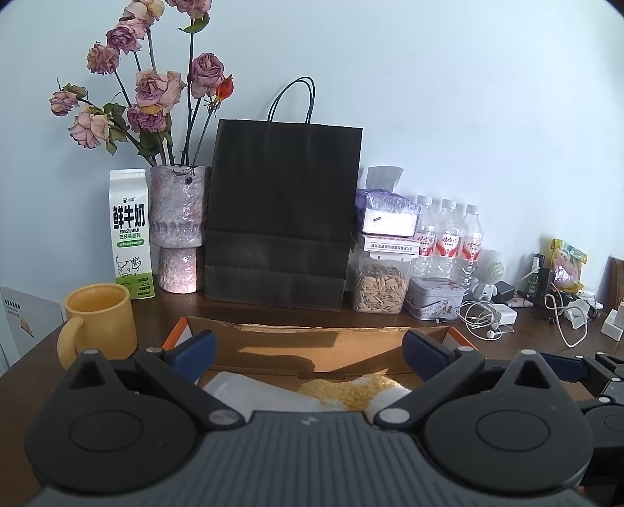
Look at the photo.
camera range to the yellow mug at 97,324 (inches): 10.4
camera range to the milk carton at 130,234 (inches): 16.9
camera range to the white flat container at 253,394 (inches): 7.1
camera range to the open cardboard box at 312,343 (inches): 12.7
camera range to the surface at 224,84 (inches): 12.9
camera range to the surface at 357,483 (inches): 1.6
